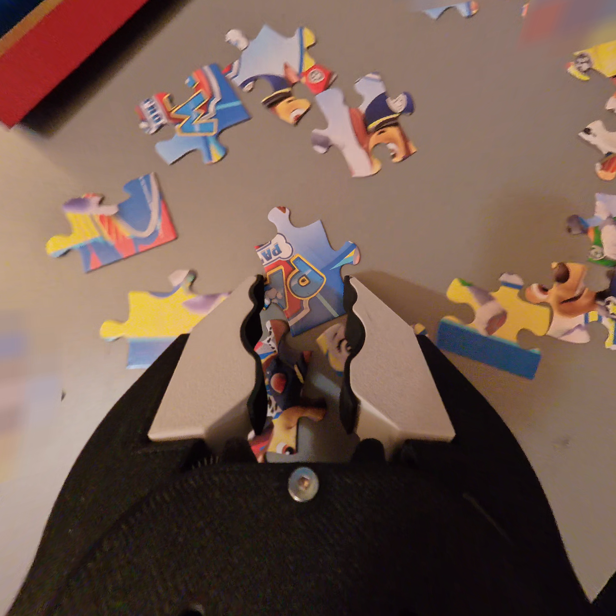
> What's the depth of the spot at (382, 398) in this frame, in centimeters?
About 7.1 centimeters.
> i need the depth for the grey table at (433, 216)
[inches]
Depth: 6.2 inches.
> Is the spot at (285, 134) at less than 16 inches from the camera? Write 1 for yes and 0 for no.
1
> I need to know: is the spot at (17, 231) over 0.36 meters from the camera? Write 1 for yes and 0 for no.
0
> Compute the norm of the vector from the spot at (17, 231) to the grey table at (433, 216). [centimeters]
24.9 centimeters or so.
